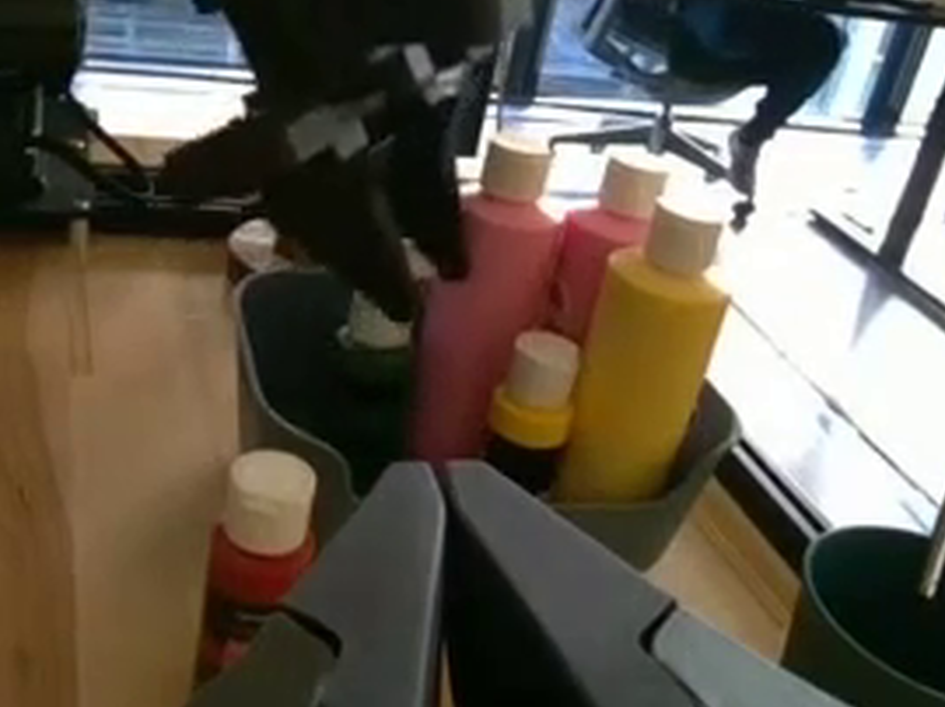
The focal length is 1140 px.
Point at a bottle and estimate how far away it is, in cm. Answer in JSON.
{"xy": [663, 306], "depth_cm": 43.2}
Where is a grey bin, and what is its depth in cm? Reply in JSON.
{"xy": [292, 302], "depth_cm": 52.9}
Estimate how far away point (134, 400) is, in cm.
56.1
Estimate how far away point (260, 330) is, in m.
0.518
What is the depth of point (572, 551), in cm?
8.4
